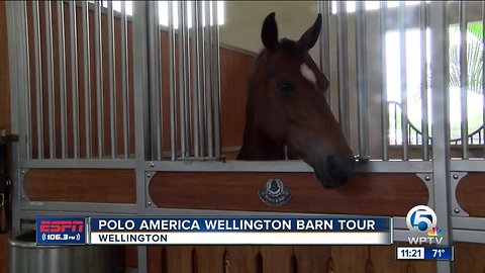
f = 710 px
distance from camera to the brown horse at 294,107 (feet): 9.7
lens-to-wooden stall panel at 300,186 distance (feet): 9.8
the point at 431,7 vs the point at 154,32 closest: point at 431,7
